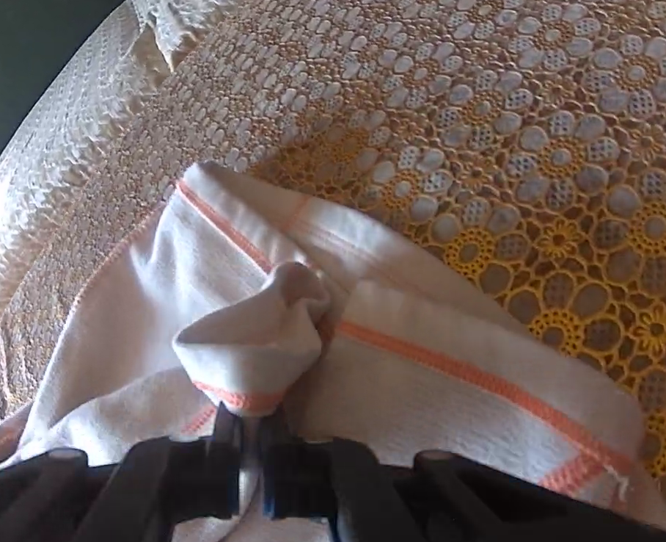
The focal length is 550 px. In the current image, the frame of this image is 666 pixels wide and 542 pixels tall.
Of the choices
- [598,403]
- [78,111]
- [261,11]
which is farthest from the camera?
[78,111]

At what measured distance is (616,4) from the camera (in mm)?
195

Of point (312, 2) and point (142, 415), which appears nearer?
point (142, 415)

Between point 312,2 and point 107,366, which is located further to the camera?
point 312,2

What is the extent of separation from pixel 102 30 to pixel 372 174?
1.018 metres

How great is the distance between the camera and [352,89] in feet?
0.902

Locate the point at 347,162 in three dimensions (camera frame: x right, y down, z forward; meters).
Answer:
(0.007, -0.050, 0.252)

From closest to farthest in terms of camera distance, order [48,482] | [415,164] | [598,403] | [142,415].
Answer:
[48,482]
[598,403]
[142,415]
[415,164]

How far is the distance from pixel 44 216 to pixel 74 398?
0.556 meters

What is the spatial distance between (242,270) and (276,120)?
0.362ft

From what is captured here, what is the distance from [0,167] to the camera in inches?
41.58

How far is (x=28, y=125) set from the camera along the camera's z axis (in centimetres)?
102.8

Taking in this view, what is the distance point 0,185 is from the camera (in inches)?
36.84

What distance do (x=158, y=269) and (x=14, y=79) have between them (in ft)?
3.746

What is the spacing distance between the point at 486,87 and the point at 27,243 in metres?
0.731

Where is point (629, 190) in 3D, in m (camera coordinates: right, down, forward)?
(0.100, -0.027, 0.162)

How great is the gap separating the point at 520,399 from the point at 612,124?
112 mm

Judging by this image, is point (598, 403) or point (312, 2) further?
point (312, 2)

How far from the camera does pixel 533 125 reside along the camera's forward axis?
0.197 m

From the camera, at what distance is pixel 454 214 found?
20.3cm

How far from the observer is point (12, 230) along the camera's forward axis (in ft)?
2.394

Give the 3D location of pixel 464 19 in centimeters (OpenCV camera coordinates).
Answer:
(6.9, -12.4, 24.7)

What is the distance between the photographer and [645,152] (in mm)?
164
